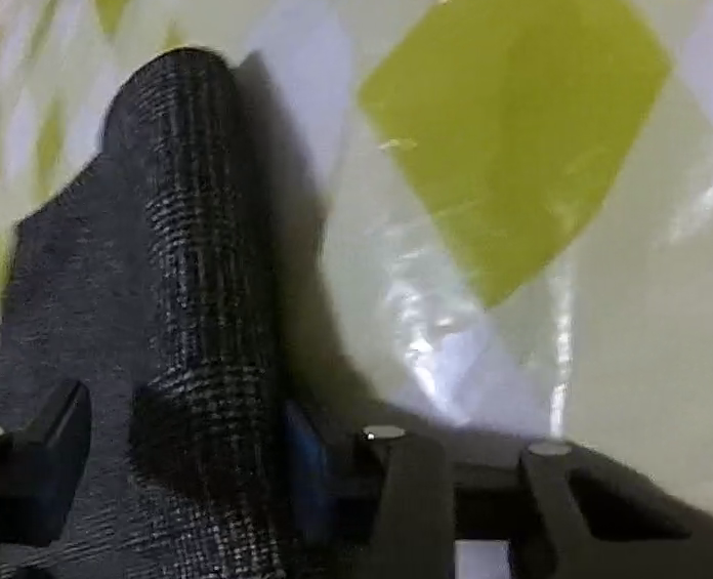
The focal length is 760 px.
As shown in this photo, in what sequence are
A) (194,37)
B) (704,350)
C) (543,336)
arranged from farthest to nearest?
1. (194,37)
2. (543,336)
3. (704,350)

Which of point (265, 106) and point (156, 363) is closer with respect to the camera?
point (156, 363)

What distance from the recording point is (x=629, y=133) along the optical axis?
0.107 metres

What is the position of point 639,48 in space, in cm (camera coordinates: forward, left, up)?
(10.6, -4.5, 3.5)

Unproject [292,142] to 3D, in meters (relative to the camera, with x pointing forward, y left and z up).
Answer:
(0.179, 0.015, 0.035)

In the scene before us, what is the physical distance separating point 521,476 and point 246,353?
0.067 meters

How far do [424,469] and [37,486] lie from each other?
0.163 feet

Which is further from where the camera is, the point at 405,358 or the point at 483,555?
the point at 405,358

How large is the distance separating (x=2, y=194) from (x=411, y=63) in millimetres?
386

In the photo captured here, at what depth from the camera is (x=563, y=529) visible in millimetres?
77

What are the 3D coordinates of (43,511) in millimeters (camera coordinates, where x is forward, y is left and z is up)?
(91, 40, -30)

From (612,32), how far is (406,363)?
0.069m

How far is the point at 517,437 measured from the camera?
118 mm

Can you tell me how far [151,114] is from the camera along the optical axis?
17.9 cm

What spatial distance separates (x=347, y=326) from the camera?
0.502 ft

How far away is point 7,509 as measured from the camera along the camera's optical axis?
86 millimetres

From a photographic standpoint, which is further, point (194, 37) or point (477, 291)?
point (194, 37)

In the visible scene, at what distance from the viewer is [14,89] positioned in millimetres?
470

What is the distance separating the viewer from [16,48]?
1.590 ft

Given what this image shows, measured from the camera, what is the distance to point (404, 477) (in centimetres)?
9.1

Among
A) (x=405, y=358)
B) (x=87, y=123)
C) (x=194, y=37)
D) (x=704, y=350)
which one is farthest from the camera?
(x=87, y=123)

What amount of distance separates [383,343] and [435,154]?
0.037 m
